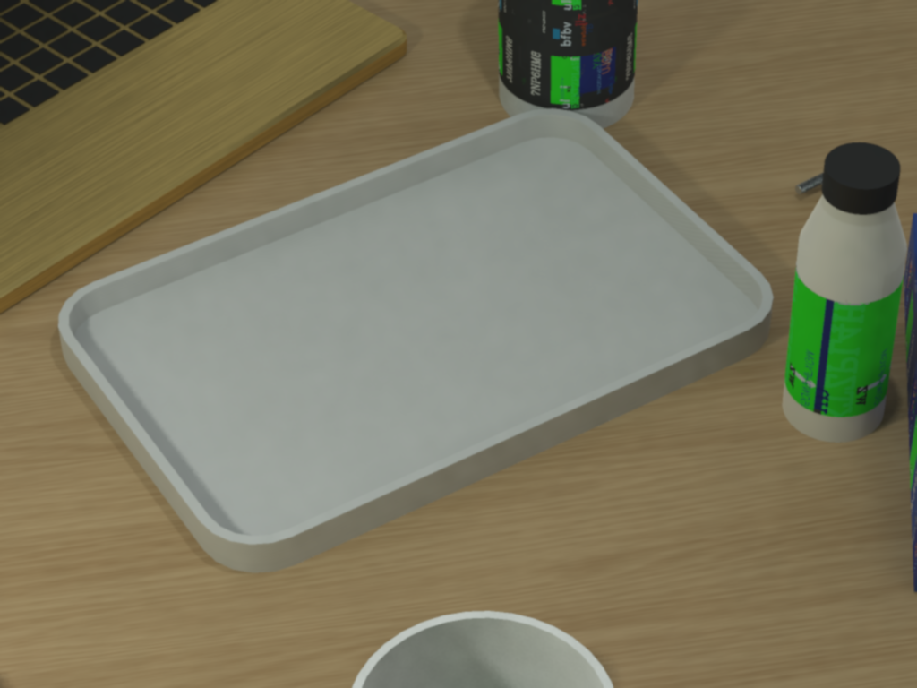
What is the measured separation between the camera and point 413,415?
3.455 ft

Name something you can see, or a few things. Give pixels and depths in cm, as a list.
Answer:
- bottle (846,297): 98.6 cm

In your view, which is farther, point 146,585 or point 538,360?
point 538,360

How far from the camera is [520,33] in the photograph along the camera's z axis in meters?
1.172

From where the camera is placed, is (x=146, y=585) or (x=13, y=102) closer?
(x=146, y=585)

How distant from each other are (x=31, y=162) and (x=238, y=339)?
16.0 cm

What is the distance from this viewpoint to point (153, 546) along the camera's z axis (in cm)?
100.3

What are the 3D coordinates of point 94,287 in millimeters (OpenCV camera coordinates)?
(-164, -26, 1097)

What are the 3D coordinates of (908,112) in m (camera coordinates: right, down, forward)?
(0.223, -0.115, 1.210)

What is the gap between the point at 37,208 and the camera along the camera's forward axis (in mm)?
1147

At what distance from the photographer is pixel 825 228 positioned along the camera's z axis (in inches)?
38.47

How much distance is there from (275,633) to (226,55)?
0.375 metres

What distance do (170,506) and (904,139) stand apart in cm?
41.6

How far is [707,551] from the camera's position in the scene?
996 millimetres

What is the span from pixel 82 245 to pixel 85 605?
21.3 cm

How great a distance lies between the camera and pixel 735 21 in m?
1.270

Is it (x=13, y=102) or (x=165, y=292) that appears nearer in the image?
(x=165, y=292)

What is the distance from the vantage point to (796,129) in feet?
3.941
